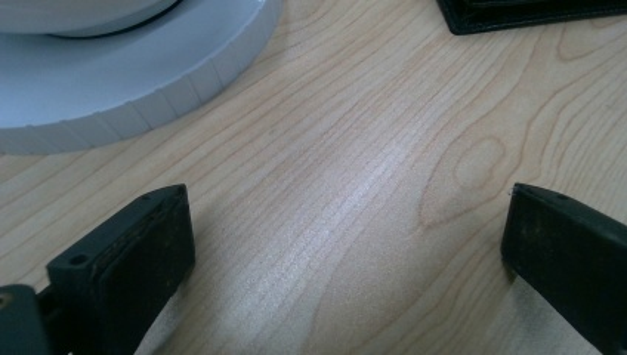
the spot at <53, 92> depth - 0.10 meters.
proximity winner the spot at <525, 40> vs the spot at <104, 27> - The spot at <104, 27>.
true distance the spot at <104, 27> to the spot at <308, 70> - 0.07 meters.
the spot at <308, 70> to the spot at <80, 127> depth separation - 0.02 meters.
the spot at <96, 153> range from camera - 0.11 meters.
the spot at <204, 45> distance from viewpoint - 0.11 meters.
